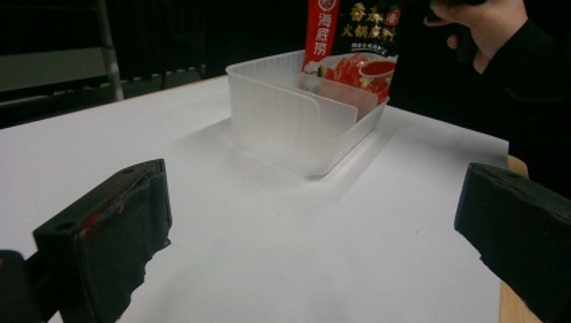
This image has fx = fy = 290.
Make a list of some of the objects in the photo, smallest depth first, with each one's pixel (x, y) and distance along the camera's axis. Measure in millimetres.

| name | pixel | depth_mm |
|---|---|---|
| translucent plastic bin | [305, 133] | 295 |
| red food packet | [349, 42] | 423 |

